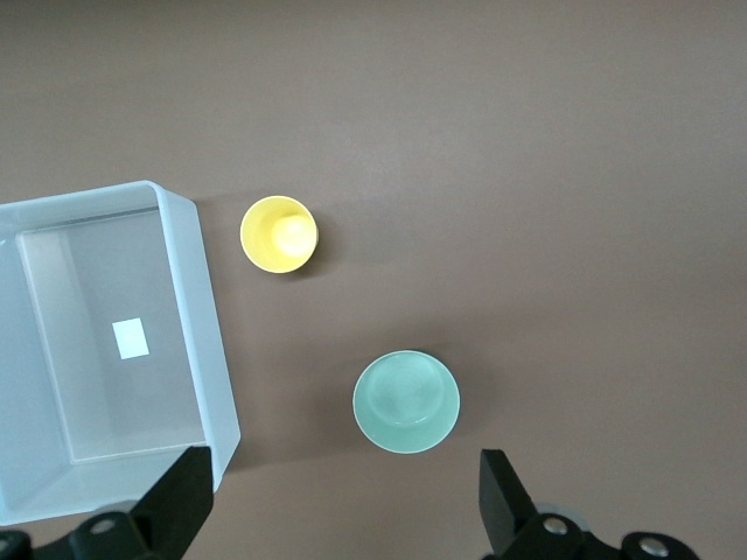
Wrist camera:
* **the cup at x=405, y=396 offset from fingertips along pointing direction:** 38cm.
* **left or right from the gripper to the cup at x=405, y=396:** Right.
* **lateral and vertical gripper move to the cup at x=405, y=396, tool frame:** 4cm to the right, then 11cm down.
